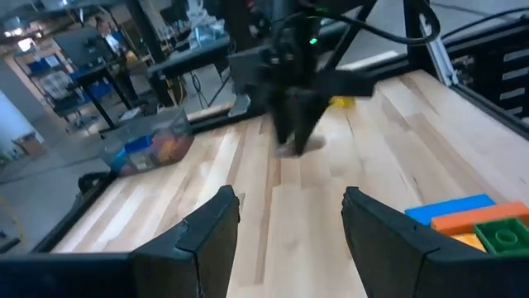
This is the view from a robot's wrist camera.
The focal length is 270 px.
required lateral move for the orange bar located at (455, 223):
right
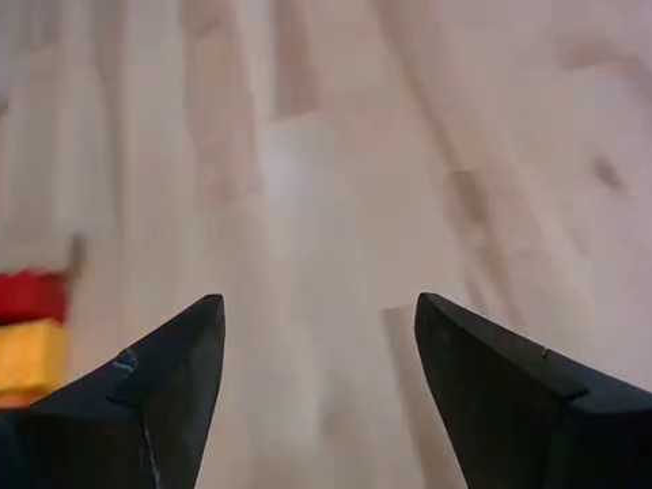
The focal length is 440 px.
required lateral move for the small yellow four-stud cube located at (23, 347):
left
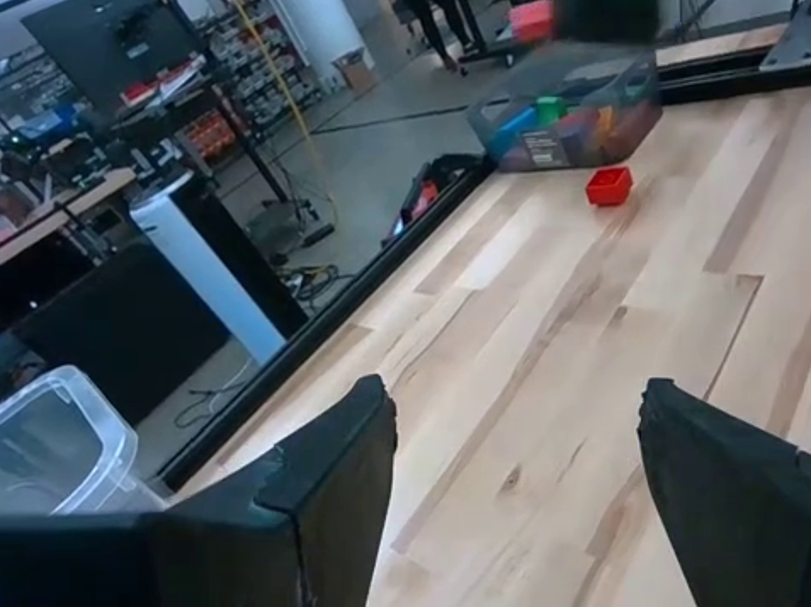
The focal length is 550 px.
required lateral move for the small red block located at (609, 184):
right
